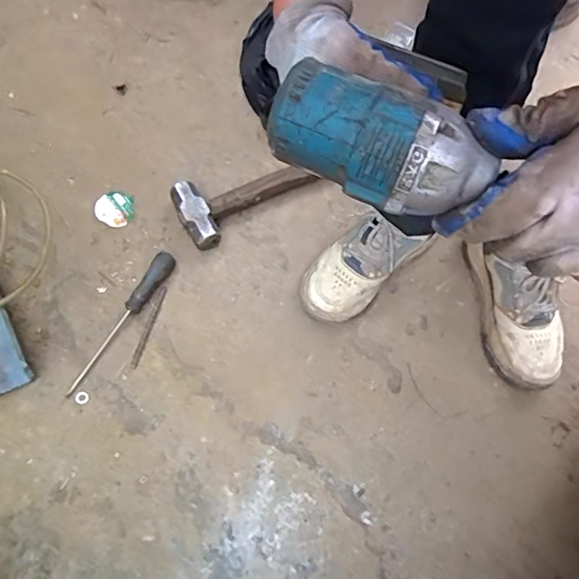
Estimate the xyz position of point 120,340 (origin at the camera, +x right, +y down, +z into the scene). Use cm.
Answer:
(-24.5, 7.5, 74.0)

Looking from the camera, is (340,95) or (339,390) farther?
(339,390)

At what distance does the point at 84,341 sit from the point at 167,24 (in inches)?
25.92

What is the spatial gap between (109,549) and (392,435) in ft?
1.273

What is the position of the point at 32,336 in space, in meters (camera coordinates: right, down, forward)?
(-0.359, 0.066, 0.713)

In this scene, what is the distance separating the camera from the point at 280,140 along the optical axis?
279 millimetres

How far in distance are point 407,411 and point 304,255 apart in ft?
0.975

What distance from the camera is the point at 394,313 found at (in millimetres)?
811

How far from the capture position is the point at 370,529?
64.9 cm

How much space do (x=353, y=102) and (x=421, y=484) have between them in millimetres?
574

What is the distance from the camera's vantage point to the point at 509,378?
75.1cm

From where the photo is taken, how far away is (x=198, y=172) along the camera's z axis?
89.9cm

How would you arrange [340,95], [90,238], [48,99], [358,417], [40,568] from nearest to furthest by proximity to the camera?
[340,95] → [40,568] → [358,417] → [90,238] → [48,99]

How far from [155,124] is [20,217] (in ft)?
0.947

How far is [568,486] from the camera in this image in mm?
712

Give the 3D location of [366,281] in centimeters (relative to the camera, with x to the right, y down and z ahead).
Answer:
(11.4, -1.1, 75.4)

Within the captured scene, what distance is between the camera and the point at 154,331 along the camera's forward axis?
75.6 cm

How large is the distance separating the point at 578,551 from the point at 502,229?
629 millimetres

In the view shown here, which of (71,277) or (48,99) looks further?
(48,99)

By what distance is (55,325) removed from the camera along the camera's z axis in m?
0.732

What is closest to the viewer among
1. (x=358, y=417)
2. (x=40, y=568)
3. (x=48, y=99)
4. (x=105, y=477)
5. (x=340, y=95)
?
(x=340, y=95)

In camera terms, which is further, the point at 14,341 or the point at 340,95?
the point at 14,341

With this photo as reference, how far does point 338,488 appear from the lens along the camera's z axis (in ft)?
2.206
